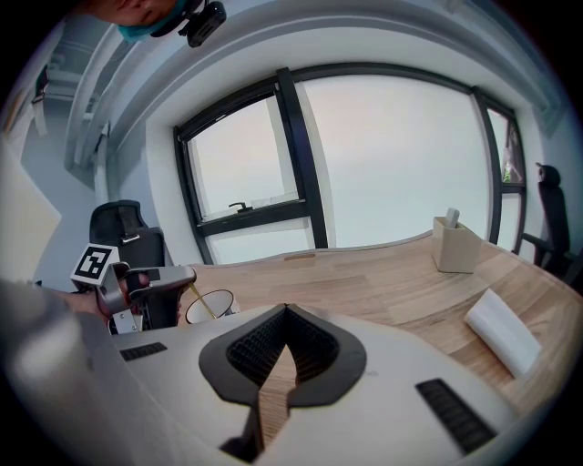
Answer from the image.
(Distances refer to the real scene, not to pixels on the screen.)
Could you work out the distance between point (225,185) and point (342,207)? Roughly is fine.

78 cm

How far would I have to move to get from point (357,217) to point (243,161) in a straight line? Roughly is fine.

79 cm

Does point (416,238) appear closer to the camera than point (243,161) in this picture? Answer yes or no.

yes

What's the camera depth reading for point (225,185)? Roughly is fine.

87 cm

